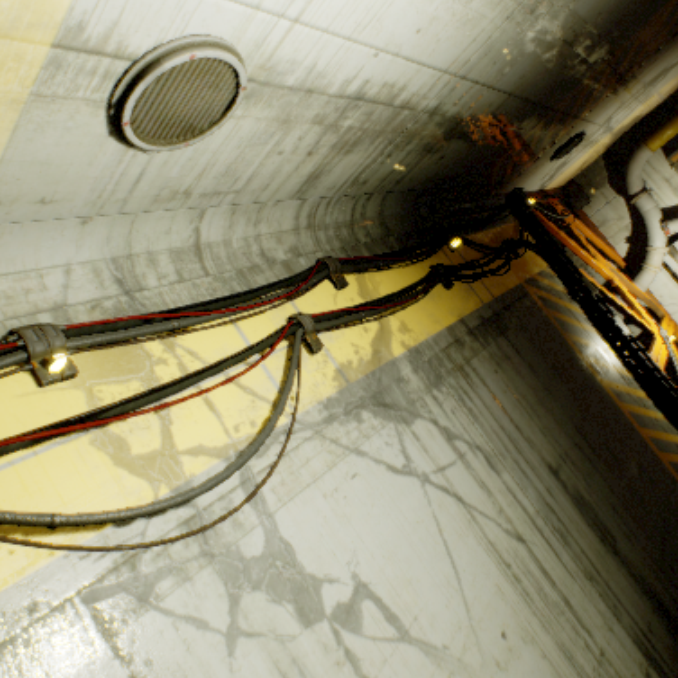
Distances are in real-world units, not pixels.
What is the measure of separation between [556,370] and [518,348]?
85 cm

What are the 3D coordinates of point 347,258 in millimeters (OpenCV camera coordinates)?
(107, -888, 6197)

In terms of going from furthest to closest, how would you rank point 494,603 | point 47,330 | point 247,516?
point 494,603, point 247,516, point 47,330

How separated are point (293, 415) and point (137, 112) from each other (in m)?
2.37

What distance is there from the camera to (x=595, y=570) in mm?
6033

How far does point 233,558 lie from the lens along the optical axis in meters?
3.71

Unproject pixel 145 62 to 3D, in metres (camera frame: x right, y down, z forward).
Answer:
(-0.98, -1.42, 2.92)

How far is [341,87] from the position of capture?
427 centimetres

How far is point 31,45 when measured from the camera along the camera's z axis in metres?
2.53

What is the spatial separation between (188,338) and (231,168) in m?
1.32

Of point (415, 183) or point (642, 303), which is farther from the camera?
point (642, 303)

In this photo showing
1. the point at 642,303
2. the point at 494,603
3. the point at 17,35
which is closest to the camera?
the point at 17,35

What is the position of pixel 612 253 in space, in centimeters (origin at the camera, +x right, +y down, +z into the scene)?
(762, -240, 1526)

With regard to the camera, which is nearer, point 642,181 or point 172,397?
point 172,397

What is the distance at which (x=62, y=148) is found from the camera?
10.5 ft

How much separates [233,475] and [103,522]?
939mm

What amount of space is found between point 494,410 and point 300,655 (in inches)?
146

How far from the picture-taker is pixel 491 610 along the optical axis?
4.80 meters

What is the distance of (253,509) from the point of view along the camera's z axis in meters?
3.97

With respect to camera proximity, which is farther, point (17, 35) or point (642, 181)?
point (642, 181)

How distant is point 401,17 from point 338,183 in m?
2.13

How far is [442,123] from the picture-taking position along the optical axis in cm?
613

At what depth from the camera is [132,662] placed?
3.10 meters
